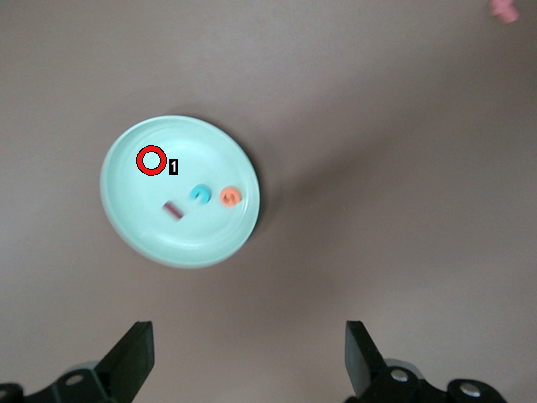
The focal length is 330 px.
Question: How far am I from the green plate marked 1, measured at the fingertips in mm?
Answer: 303 mm away.

